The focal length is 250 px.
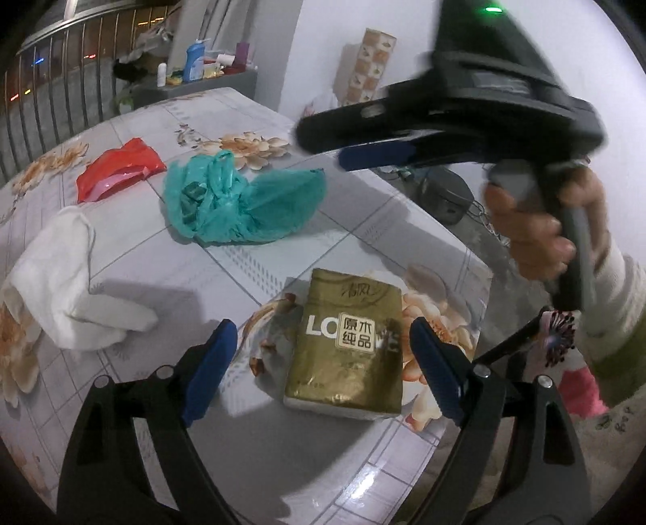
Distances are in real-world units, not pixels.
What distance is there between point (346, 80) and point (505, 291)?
1581 mm

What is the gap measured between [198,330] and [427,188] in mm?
1196

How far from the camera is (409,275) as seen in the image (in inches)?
7.34

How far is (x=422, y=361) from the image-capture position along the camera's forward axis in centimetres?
9.5

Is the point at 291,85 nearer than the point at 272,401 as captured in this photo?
No

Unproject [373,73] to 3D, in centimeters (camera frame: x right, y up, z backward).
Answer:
(29.2, 111.1, -118.1)

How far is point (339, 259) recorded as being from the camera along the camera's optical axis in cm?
18.2

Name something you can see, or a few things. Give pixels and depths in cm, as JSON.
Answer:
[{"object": "gold tissue pack", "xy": [347, 343], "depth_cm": 10.7}, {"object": "flowered table", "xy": [283, 465], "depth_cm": 8.6}]

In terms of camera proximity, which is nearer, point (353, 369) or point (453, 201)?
point (353, 369)

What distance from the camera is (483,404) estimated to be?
0.051 meters

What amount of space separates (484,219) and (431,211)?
0.575 metres

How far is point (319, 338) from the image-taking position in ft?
0.350

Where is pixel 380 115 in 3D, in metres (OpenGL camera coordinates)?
(0.021, 0.054, -0.083)

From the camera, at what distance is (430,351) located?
0.290 ft

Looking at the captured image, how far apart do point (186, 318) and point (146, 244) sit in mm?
70

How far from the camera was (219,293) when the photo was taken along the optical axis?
141 mm

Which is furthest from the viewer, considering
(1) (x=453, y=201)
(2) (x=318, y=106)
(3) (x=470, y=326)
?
(2) (x=318, y=106)

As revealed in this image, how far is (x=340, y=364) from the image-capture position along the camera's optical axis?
100mm
